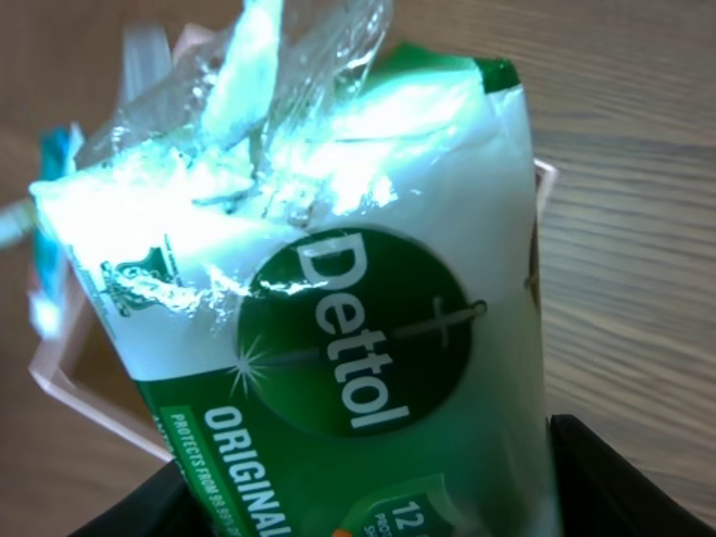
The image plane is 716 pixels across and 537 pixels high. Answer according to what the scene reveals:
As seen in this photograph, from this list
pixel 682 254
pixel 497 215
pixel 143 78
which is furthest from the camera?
pixel 143 78

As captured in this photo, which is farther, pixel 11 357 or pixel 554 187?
pixel 11 357

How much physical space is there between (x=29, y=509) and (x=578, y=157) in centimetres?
45.1

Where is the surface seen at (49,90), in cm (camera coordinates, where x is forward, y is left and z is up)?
(39.0, 23.6, 13.7)

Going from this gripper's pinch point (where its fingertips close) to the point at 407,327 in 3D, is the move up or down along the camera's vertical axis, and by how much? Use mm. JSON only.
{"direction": "up", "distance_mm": 27}

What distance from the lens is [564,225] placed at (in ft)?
0.94

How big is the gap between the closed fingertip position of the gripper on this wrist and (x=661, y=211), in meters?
0.26

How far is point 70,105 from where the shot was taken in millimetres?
384

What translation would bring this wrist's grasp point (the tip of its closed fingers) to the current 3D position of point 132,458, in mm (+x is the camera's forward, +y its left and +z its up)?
(255, 164, -98)

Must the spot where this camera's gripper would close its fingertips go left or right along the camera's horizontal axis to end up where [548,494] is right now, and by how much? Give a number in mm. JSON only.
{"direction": "right", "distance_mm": 21}

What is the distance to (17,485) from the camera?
0.37 m

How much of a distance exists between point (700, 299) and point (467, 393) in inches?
10.80

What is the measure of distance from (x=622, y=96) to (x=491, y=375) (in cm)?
29.1

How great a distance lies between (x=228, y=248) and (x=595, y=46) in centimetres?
31.5

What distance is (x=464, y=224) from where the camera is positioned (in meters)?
0.06

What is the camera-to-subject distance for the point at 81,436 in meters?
0.36

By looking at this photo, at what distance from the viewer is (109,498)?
13.85 inches

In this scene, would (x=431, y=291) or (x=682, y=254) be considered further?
(x=682, y=254)

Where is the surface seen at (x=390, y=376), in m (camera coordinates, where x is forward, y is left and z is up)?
(0.062, -0.004, -0.014)

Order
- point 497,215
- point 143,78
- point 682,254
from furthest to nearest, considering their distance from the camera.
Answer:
point 143,78 > point 682,254 > point 497,215

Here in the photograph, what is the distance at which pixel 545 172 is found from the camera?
11.53 inches

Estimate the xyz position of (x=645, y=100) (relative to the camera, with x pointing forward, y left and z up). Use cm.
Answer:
(28.0, -17.6, 10.3)

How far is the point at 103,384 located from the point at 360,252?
0.804 feet

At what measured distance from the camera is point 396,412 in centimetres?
6.3

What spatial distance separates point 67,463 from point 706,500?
1.369ft

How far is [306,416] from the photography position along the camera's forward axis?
0.06 m

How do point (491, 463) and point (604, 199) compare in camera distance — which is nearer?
point (491, 463)
